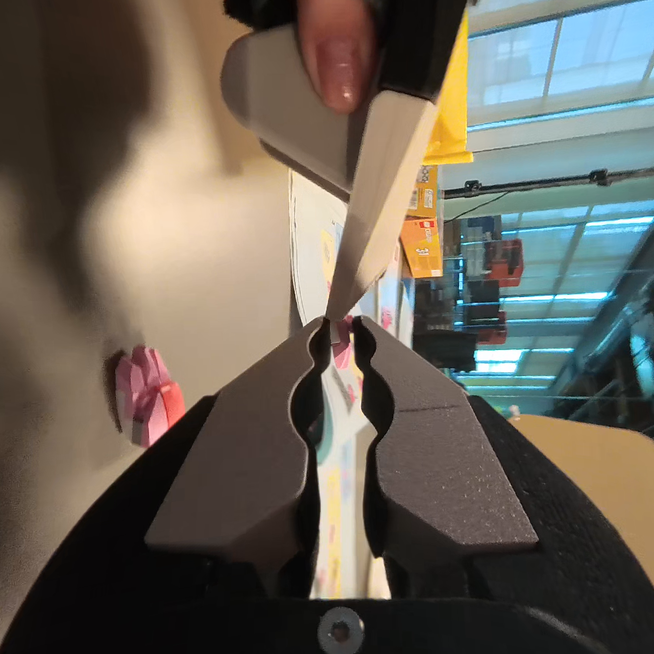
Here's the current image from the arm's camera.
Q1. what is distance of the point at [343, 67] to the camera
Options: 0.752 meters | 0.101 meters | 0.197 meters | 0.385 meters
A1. 0.101 meters

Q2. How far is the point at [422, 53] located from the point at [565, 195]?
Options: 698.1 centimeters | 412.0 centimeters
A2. 412.0 centimeters

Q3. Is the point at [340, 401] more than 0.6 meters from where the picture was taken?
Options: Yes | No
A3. No

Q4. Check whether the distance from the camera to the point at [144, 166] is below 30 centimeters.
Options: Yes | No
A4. Yes

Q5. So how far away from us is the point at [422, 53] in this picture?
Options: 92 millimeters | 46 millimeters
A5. 92 millimeters

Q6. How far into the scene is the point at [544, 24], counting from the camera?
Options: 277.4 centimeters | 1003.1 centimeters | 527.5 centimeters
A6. 277.4 centimeters

